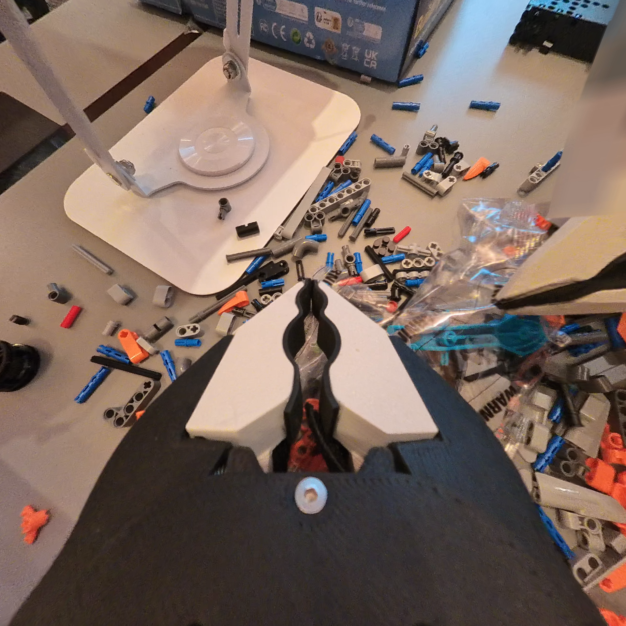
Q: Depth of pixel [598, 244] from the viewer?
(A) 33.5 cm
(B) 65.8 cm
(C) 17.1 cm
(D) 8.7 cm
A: (D) 8.7 cm
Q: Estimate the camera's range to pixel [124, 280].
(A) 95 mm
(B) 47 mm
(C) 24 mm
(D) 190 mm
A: (D) 190 mm
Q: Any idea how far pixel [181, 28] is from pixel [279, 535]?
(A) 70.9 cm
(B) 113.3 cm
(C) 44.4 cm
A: (C) 44.4 cm
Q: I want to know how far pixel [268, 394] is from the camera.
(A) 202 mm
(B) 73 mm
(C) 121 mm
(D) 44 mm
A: (B) 73 mm
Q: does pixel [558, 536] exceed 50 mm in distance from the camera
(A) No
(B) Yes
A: (B) Yes
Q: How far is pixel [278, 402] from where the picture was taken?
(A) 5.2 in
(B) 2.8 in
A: (B) 2.8 in
